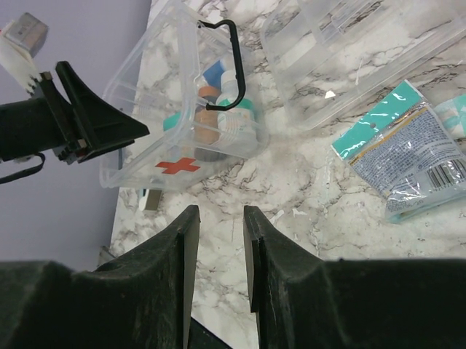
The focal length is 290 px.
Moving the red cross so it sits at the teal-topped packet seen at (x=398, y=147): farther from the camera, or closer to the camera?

closer

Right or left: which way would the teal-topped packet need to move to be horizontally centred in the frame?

left

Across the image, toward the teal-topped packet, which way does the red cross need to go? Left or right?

right

